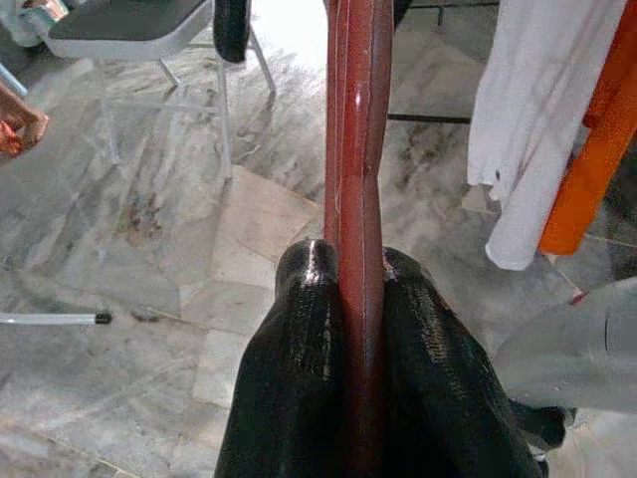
Is it pixel (268,99) or pixel (295,253) that's farther from the camera? Answer: pixel (268,99)
Depth of pixel (77,185) from the viewer, in mm? Answer: 1163 mm
Which sits in front relative to the camera, pixel (455,183) or pixel (117,449)? Answer: pixel (117,449)
Depth of pixel (21,219) from the viewer, in mm? Answer: 1111 mm
distance from camera to pixel (300,278), in mm? Answer: 72 mm
